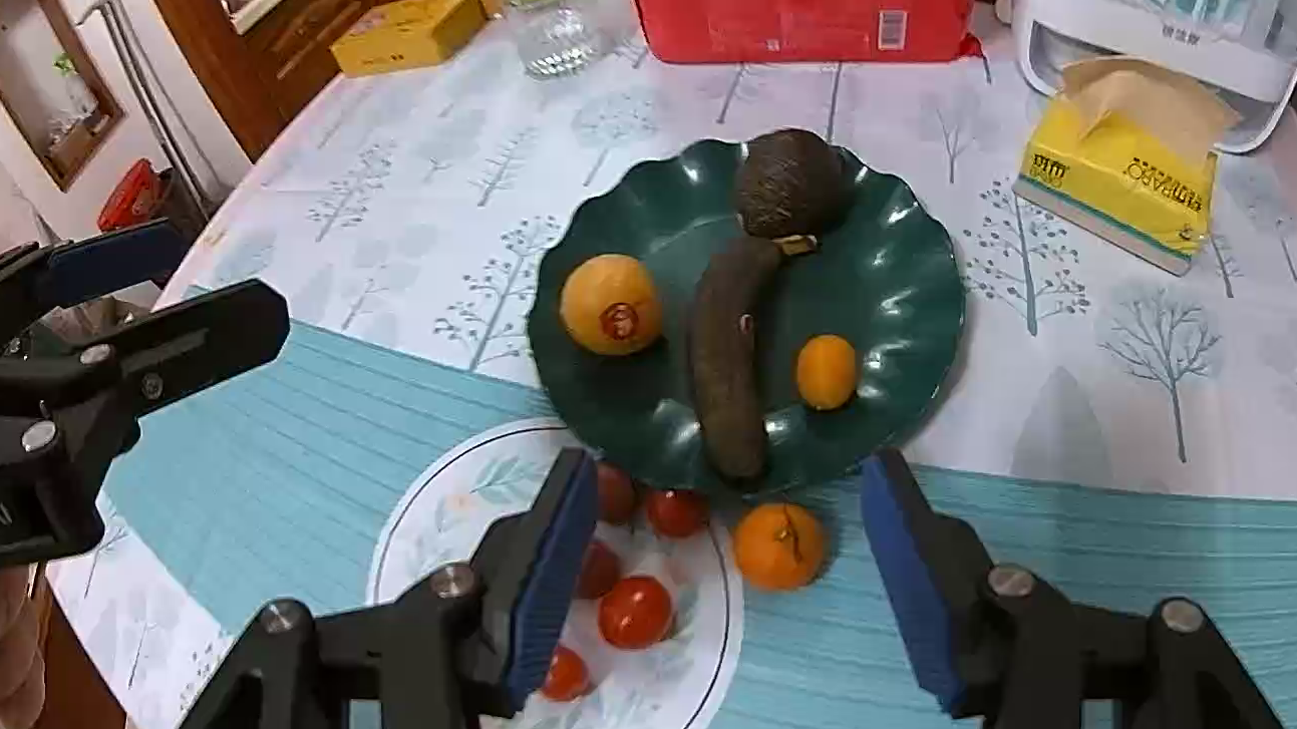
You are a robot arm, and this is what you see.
How broad is the small orange fruit (centimetres)? Answer: 3.1cm
Does the large orange fit in 3cm of space side to side? Answer: no
What's the range from the camera to the avocado (centimetres)? Answer: 34.4cm
Find the distance between the large orange and the camera. I need it in centimetres. Answer: 30.6cm
What depth does the camera see the darkened banana at (centimetres)? Answer: 29.3cm
